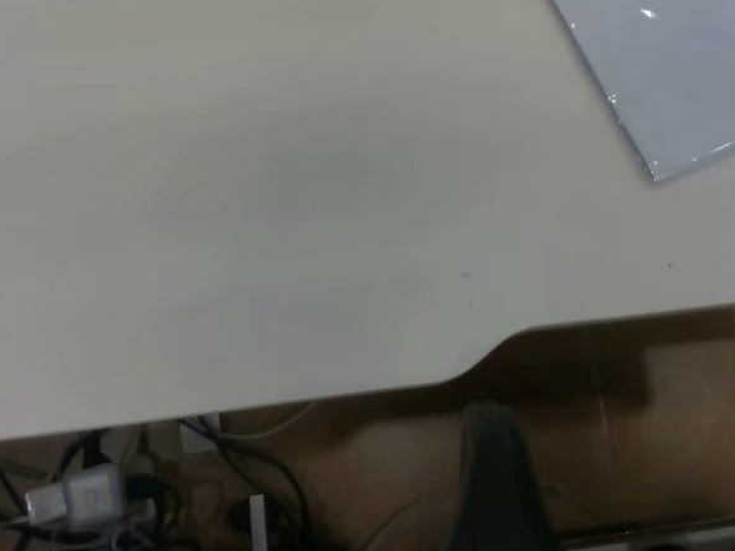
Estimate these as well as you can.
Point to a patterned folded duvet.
I can't answer that: there isn't a patterned folded duvet in the photo.
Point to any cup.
No cup in view, so I can't say.
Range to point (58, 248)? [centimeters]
Somewhere near 45.0 cm.
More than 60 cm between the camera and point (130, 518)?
Yes.
